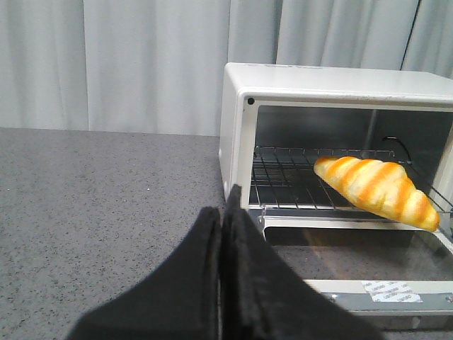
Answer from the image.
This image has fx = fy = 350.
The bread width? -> 64 mm
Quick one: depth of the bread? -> 401 mm
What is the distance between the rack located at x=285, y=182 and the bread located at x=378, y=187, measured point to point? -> 214 mm
